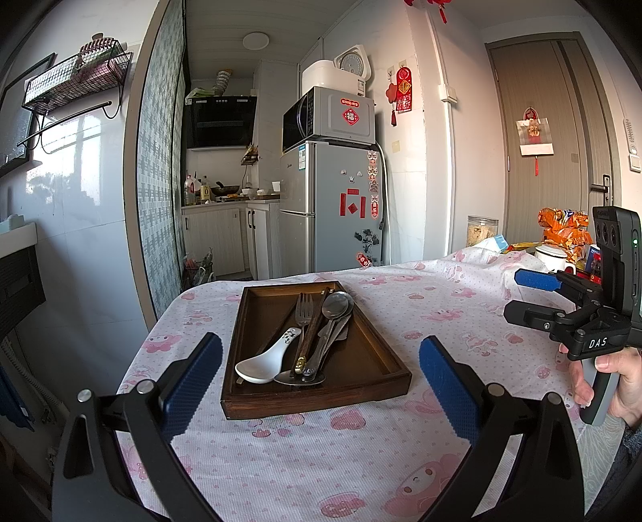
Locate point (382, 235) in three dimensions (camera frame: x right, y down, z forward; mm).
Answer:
(309, -148, 1176)

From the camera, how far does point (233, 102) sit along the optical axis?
6.462 ft

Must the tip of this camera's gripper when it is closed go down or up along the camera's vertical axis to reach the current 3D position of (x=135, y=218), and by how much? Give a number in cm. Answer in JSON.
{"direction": "up", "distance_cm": 18.2}

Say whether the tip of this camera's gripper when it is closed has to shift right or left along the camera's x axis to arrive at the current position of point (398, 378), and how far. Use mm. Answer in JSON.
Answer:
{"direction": "right", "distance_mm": 76}

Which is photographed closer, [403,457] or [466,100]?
[403,457]

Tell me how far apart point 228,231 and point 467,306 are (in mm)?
2048

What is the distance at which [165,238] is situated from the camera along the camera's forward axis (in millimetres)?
1238

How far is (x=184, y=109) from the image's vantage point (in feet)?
5.978

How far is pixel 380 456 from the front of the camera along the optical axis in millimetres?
148

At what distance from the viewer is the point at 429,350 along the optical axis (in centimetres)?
9.9

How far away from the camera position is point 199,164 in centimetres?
220.7

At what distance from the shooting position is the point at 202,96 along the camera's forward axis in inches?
67.99

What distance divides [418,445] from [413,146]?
1.093 m

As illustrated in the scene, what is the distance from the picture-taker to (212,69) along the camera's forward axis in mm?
1766

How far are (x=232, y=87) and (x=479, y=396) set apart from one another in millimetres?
2947

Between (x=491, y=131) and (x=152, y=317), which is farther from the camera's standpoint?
(x=491, y=131)

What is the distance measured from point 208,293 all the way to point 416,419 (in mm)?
437

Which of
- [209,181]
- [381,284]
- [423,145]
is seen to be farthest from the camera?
[209,181]

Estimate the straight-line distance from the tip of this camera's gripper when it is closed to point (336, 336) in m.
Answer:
0.173

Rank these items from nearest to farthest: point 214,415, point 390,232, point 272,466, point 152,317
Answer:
point 272,466, point 214,415, point 152,317, point 390,232

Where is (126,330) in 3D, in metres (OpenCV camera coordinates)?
(-0.604, 0.203, 0.579)

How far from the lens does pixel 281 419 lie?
0.191 m

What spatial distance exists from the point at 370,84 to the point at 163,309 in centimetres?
160.4

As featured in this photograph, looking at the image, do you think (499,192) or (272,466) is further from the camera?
(499,192)

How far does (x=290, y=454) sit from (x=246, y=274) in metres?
2.162

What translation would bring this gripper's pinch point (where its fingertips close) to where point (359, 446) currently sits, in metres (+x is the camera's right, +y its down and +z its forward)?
(0.033, 0.113, 0.030)

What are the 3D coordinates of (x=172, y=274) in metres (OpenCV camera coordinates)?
(-0.930, 0.055, 1.375)
